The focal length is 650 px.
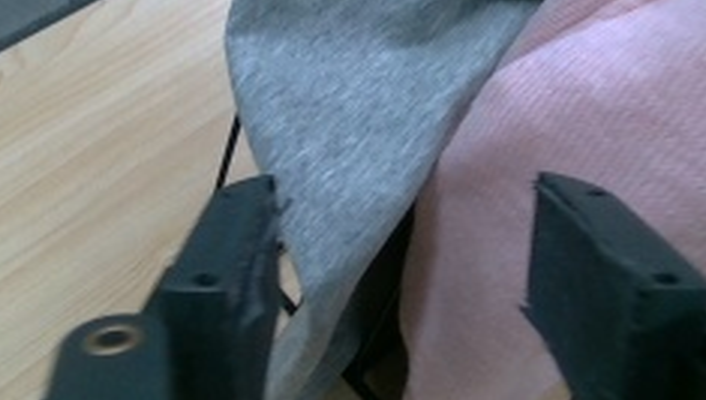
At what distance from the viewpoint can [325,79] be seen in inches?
6.00

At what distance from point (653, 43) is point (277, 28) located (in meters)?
0.08

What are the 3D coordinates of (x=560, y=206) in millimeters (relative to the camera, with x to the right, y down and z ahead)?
(29, 1, 91)

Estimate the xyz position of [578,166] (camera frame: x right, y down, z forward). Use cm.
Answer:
(4.3, -0.6, 12.5)

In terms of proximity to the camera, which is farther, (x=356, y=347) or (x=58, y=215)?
(x=58, y=215)

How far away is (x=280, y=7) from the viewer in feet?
0.50

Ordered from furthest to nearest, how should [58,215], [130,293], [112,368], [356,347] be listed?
[58,215] > [130,293] > [356,347] > [112,368]

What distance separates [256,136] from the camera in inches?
5.58

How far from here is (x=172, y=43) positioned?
351 millimetres

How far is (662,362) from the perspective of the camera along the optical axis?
0.07 meters

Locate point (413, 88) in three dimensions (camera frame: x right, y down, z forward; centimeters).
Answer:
(1.4, -2.7, 15.5)

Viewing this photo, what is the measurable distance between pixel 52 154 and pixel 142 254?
0.256ft

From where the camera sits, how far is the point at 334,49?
0.514 feet

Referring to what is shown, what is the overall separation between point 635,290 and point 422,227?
0.303 feet

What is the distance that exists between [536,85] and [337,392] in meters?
0.15

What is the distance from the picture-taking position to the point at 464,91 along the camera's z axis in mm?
152

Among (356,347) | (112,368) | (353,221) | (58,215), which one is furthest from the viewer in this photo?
(58,215)

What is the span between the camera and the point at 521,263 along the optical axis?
140 mm

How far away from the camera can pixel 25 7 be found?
127.1 centimetres

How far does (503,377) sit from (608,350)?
3.99 inches

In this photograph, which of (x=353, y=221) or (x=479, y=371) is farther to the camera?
(x=479, y=371)

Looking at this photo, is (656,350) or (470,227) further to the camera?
(470,227)

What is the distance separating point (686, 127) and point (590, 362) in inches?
1.92
